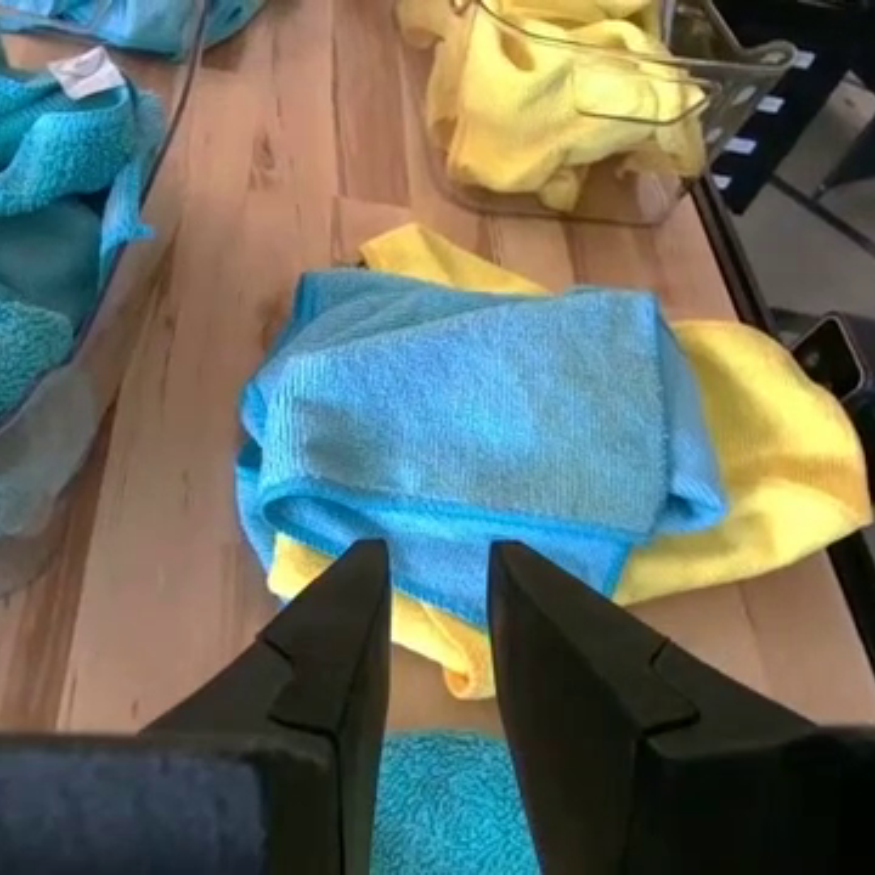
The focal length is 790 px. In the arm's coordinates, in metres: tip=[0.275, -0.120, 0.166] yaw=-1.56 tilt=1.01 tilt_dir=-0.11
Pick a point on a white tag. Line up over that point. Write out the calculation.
White tag: pixel (86, 71)
Spot straight below the gripper: (303, 838)
Offset right in the image ≈ -0.100 m
Offset up in the image ≈ 0.210 m
Image right, in the arm's axes = (cos(yaw), sin(yaw)) = (cos(-1.56), sin(-1.56)) = (0.011, -1.000)
Image up, in the arm's axes = (-sin(yaw), cos(yaw)) = (1.000, 0.011)
Move = offset right * image right + offset up * image up = -0.100 * (0.011, -1.000) + 0.210 * (1.000, 0.011) = (0.209, 0.102) m
Goal = tip + move = (0.275, -0.120) + (0.209, 0.102) = (0.484, -0.018) m
Length of the move = sqrt(0.209^2 + 0.102^2) = 0.233 m
Lined up before moving (within 0.02 m)? 0.233 >= 0.02, so no
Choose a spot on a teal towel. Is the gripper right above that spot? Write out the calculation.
Teal towel: pixel (470, 421)
Spot straight below the gripper: (303, 838)
Offset right in the image ≈ 0.046 m
Offset up in the image ≈ 0.128 m
Image right, in the arm's axes = (cos(yaw), sin(yaw)) = (cos(-1.56), sin(-1.56)) = (0.011, -1.000)
Image up, in the arm's axes = (-sin(yaw), cos(yaw)) = (1.000, 0.011)
Move = offset right * image right + offset up * image up = 0.046 * (0.011, -1.000) + 0.128 * (1.000, 0.011) = (0.129, -0.045) m
Goal = tip + move = (0.275, -0.120) + (0.129, -0.045) = (0.404, -0.165) m
Length of the move = sqrt(0.129^2 + (-0.045)^2) = 0.137 m
Lined up (within 0.02 m)? 0.137 >= 0.02, so no
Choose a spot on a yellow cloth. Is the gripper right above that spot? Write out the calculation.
Yellow cloth: pixel (555, 96)
Spot straight below the gripper: (303, 838)
Offset right in the image ≈ 0.092 m
Offset up in the image ≈ 0.308 m
Image right, in the arm's axes = (cos(yaw), sin(yaw)) = (cos(-1.56), sin(-1.56)) = (0.011, -1.000)
Image up, in the arm's axes = (-sin(yaw), cos(yaw)) = (1.000, 0.011)
Move = offset right * image right + offset up * image up = 0.092 * (0.011, -1.000) + 0.308 * (1.000, 0.011) = (0.309, -0.089) m
Goal = tip + move = (0.275, -0.120) + (0.309, -0.089) = (0.584, -0.209) m
Length of the move = sqrt(0.309^2 + (-0.089)^2) = 0.322 m
Lined up (within 0.02 m)? 0.322 >= 0.02, so no
